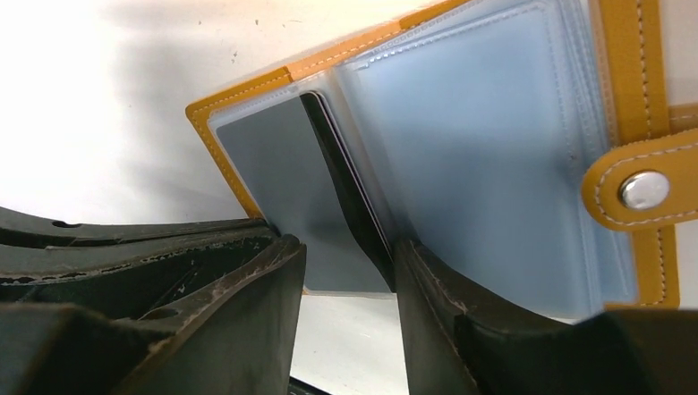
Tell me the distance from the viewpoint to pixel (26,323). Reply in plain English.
It's 1.3 inches away.
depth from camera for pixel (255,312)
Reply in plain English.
Close to 3.2 inches.
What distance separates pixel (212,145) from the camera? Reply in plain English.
That's 7.0 inches.
